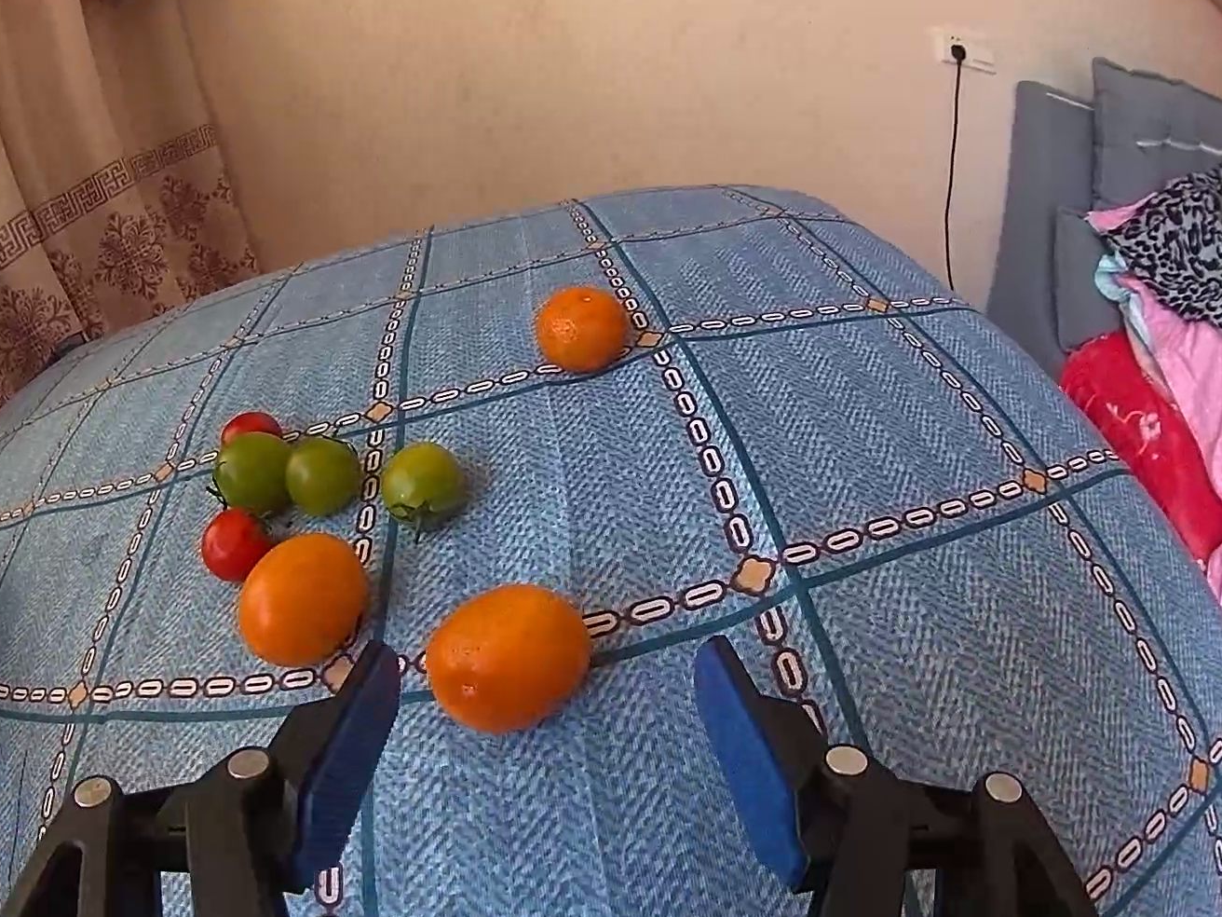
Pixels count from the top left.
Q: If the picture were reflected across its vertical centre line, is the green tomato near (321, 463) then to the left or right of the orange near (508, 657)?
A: Right
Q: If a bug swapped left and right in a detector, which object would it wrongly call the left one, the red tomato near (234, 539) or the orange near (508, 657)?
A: The orange
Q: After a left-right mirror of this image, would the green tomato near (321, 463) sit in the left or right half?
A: Right
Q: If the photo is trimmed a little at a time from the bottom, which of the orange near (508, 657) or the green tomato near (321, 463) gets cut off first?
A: The orange
